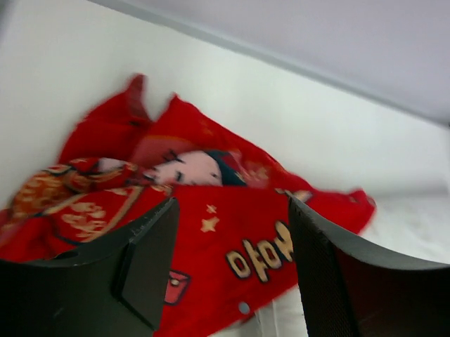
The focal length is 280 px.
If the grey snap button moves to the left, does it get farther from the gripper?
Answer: Nope
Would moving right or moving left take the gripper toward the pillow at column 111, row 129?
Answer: Left
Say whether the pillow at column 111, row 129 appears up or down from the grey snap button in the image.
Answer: Up
